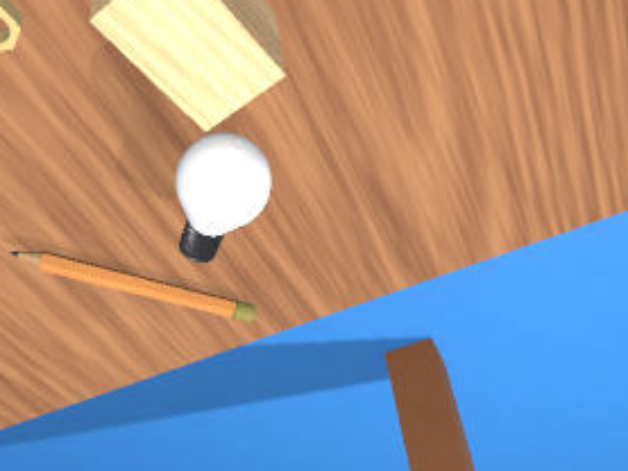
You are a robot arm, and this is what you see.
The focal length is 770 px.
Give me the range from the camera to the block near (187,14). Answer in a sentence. It's about 0.190 m away.
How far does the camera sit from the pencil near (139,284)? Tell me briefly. Depth: 0.291 m.
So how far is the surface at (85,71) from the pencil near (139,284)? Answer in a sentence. I'd say 0.090 m.
